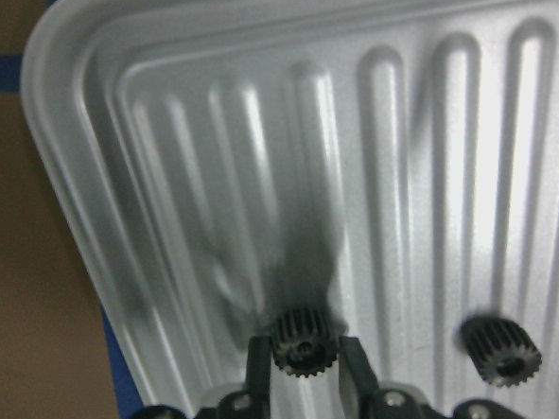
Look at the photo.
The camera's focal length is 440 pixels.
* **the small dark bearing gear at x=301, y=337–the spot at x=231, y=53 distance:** 88 mm
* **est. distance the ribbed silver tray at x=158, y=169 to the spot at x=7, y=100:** 43 mm
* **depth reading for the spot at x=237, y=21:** 110 mm
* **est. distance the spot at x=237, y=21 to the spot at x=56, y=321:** 114 mm
